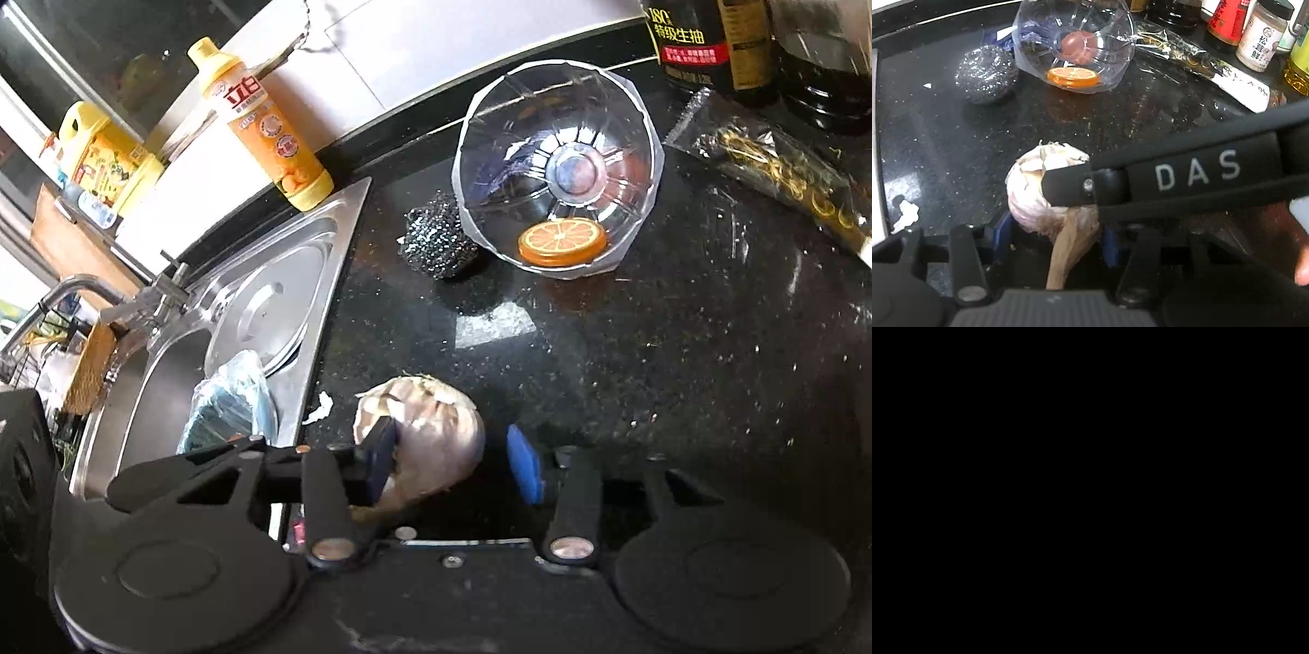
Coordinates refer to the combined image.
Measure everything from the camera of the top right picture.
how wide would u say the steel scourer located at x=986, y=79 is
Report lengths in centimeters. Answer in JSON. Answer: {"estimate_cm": 5}
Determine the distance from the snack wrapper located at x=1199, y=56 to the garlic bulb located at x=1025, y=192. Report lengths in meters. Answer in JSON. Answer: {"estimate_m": 0.26}
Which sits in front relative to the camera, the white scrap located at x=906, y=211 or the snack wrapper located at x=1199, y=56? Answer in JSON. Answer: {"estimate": "white scrap"}
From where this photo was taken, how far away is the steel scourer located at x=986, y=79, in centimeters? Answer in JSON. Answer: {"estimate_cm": 22}
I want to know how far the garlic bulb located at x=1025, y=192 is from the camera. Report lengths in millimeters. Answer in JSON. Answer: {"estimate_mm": 139}
